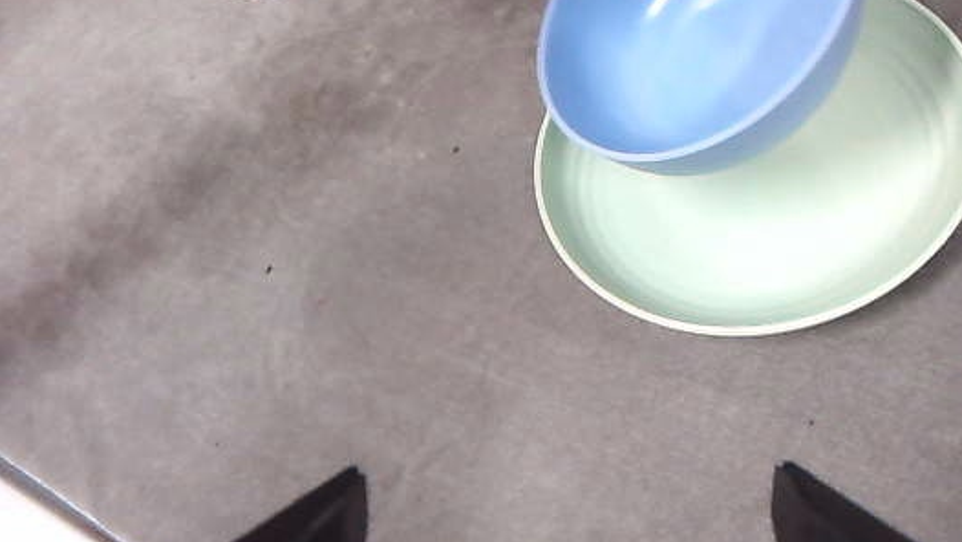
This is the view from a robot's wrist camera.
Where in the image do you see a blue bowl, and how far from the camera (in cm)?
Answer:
(708, 11), 38.7cm
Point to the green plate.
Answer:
(790, 207)
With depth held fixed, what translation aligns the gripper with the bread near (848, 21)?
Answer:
The camera can't see the bread from here.
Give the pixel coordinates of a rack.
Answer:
I don't see a rack.
